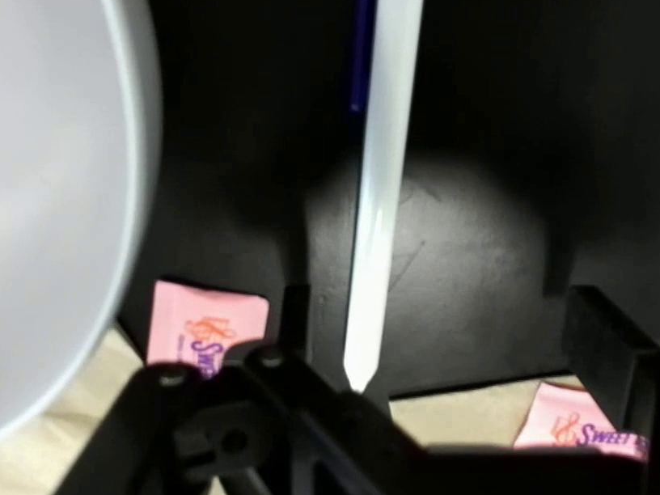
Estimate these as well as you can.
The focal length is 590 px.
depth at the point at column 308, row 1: 14.5 cm
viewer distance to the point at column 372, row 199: 14.6 cm
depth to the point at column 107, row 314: 10.4 cm
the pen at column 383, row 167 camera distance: 14.2 cm
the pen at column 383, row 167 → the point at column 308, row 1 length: 4.5 cm
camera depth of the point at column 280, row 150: 16.2 cm
